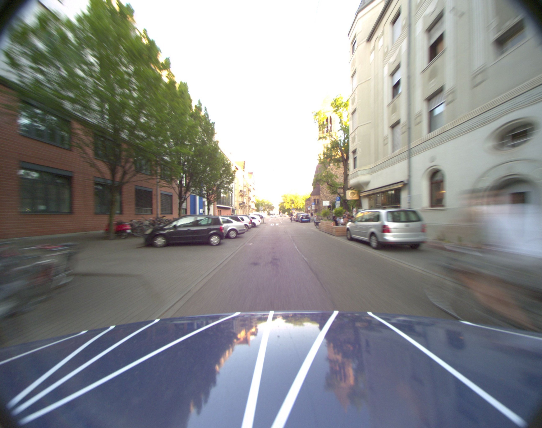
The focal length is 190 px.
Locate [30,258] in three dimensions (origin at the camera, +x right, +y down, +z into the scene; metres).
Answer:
(-4.10, 0.71, 3.22)

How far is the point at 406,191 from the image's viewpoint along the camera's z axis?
1151 cm

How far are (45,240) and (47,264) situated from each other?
10.2 meters

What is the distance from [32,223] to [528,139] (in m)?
20.8

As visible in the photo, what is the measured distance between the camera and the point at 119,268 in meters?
5.86

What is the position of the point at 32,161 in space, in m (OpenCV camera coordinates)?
(-11.91, -2.70, 9.46)

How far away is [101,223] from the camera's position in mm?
13159

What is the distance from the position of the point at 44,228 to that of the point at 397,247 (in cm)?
1667

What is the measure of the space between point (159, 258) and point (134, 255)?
1.22 metres

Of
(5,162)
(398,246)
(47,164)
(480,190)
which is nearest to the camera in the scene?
(398,246)

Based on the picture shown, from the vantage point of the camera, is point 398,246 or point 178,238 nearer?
point 398,246

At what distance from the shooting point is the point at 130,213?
15789mm

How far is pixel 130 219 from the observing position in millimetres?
15796

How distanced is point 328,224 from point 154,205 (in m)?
16.6

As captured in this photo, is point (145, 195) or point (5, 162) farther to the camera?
point (145, 195)

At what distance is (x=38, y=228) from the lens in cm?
971

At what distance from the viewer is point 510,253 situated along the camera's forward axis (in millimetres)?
1784

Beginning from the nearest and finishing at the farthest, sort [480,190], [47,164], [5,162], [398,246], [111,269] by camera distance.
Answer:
[111,269] → [398,246] → [480,190] → [5,162] → [47,164]

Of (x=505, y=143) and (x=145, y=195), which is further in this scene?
(x=145, y=195)

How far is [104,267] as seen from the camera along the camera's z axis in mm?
5897

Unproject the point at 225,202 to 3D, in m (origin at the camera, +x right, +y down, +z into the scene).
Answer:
(-10.21, -3.00, 42.13)

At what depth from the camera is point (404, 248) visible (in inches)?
267

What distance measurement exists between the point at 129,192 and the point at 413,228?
1921 centimetres
